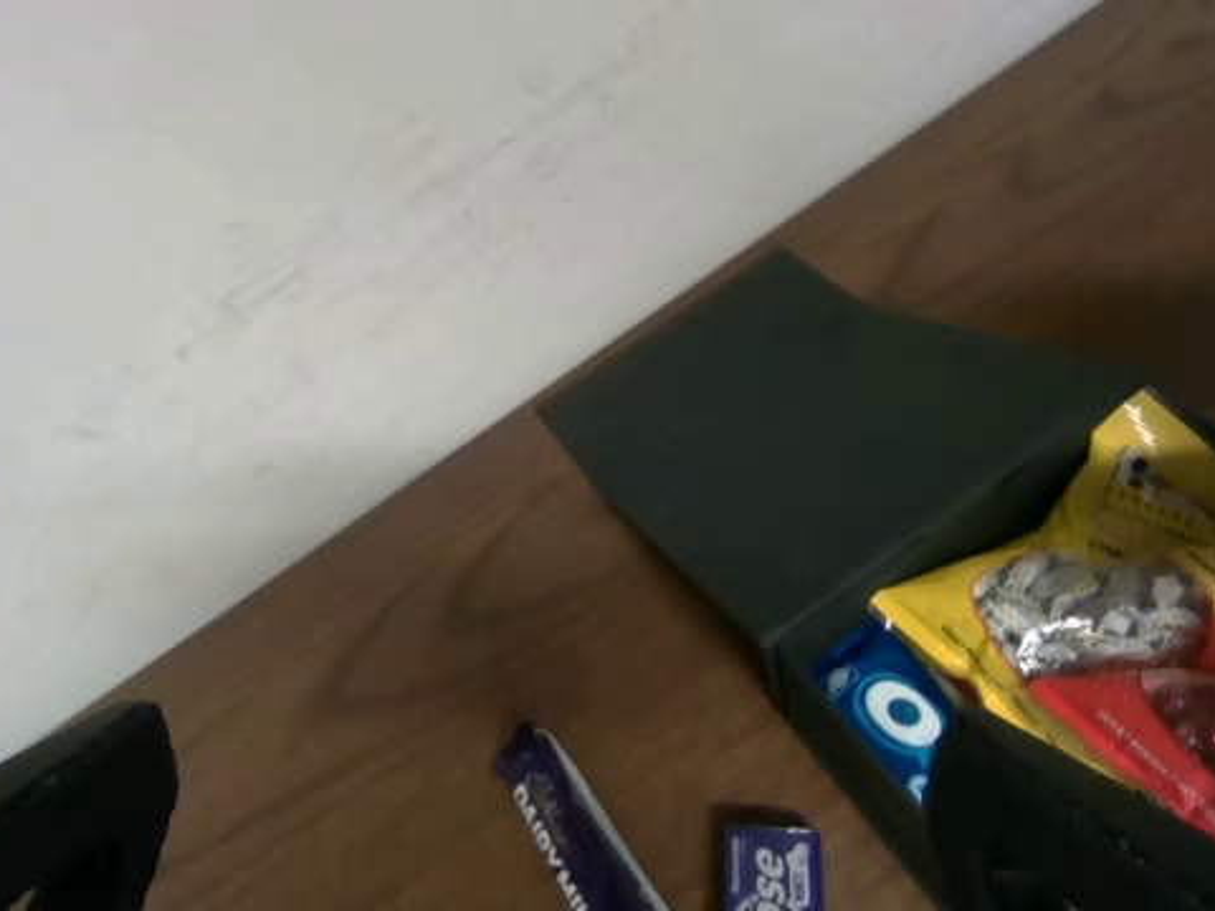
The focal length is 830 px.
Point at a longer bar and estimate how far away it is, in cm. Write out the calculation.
Position in the image: (563, 836)
Edges: (541, 851), (603, 811)
Apparent size = √((603 − 541)² + (851 − 811)²) = 74 px
Actual size ≈ 3.2 cm
Distance = focal length × actual size / apparent size = 830 × 3.2 / 74 = 35.9 cm
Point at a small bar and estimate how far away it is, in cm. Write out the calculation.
Position in the image: (765, 869)
Edges: (725, 865), (821, 865)
Apparent size = 821 − 725 = 96 px
Actual size ≈ 3.8 cm
Distance = focal length × actual size / apparent size = 830 × 3.8 / 96 = 32.9 cm
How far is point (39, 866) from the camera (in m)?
0.073
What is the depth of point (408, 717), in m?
0.437
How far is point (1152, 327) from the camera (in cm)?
44.1
